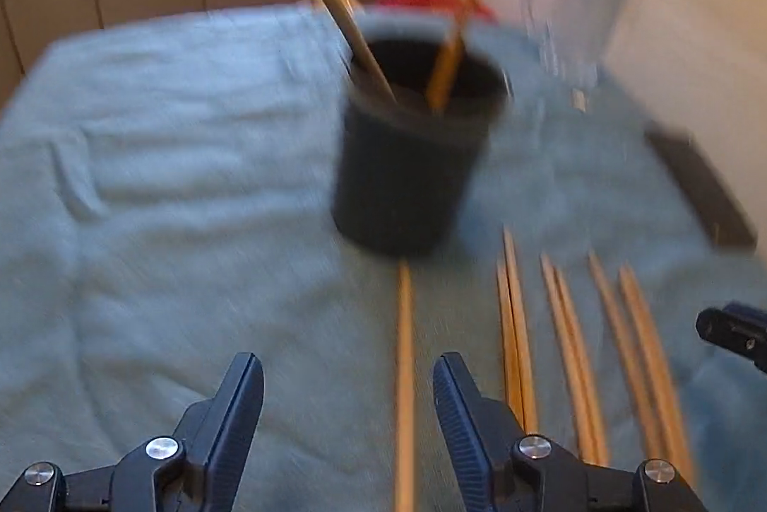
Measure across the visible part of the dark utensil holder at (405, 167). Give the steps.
Physical size ≈ 6.6 cm
Edges: (344, 117), (472, 171)
Apparent size = √((472 - 344)² + (171 - 117)²) = 139 px
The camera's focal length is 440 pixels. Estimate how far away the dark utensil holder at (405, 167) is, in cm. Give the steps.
Distance = focal length · physical size / apparent size = 440 · 6.6 / 139 = 20.9 cm
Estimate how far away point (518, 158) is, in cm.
31.7
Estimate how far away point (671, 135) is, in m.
0.374
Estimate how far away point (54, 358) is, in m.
0.180
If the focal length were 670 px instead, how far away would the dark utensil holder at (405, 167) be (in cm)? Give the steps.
Distance = focal length · physical size / apparent size = 670 · 6.6 / 139 = 31.8 cm
